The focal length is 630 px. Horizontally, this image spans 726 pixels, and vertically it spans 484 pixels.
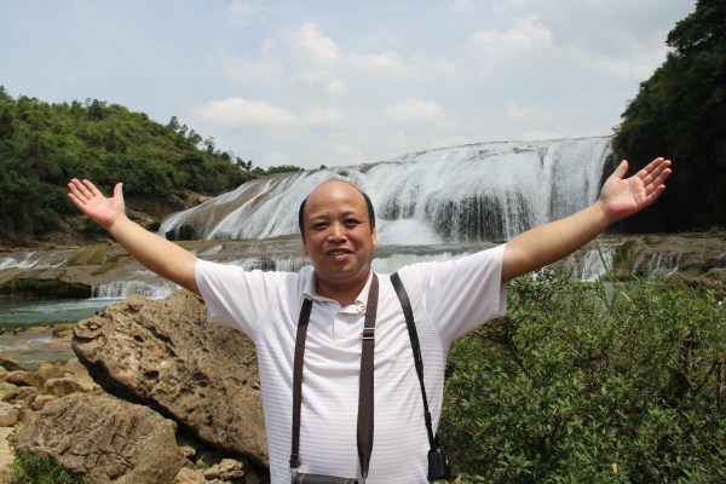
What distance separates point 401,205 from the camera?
906 inches

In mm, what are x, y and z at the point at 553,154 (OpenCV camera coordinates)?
(6864, -3160, 22531)

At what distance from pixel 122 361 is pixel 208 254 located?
14.8 m

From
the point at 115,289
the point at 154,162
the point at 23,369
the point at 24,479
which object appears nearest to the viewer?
the point at 24,479

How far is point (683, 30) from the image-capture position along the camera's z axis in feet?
60.9

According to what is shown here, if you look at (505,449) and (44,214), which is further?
(44,214)

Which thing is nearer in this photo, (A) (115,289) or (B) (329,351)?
(B) (329,351)

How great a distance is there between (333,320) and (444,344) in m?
0.32

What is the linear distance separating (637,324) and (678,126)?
17565mm

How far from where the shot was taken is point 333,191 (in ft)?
5.97

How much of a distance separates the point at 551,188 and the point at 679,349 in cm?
1944

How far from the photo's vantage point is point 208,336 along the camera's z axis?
439 cm

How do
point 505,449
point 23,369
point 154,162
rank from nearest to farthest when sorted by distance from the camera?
point 505,449 < point 23,369 < point 154,162

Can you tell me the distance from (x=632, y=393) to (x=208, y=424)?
9.22ft

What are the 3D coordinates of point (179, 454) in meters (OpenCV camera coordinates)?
(-1.14, 1.32, 3.88)

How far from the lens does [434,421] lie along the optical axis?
1.69 metres

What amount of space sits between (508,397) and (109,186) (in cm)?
4331

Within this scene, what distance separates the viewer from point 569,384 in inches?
89.3

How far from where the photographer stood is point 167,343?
4387mm

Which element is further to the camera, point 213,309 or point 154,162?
point 154,162

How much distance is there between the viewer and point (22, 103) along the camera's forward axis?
58.3 m

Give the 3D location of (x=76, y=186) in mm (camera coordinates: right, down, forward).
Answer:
(-1012, -195, 2213)

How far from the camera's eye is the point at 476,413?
2.35 m
